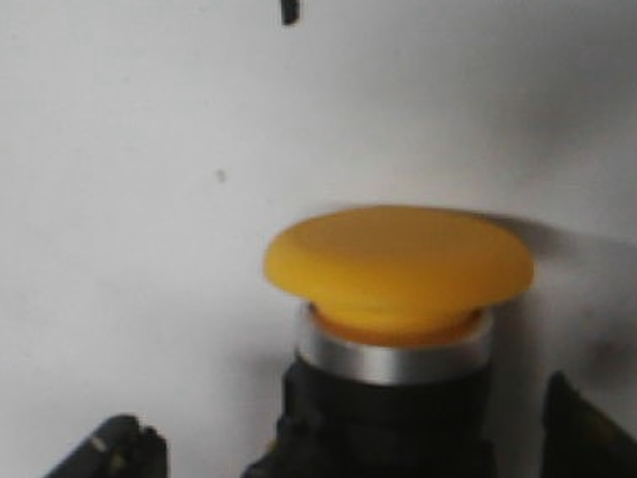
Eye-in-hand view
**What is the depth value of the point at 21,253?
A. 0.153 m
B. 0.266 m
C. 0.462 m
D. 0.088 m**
A

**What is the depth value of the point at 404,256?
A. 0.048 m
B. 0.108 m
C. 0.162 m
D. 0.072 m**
B

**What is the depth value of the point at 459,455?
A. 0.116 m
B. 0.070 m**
A

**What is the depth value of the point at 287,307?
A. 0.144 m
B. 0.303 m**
A

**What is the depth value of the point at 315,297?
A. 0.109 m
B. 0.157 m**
A

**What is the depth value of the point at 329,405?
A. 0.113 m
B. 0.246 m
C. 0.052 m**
A

